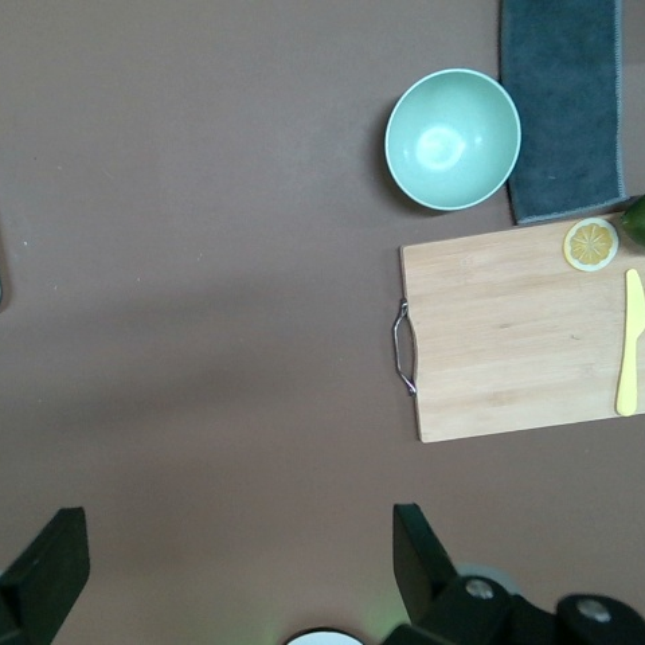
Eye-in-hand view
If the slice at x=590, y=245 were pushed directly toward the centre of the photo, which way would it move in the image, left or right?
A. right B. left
B

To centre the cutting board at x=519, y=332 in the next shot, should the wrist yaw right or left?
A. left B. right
B

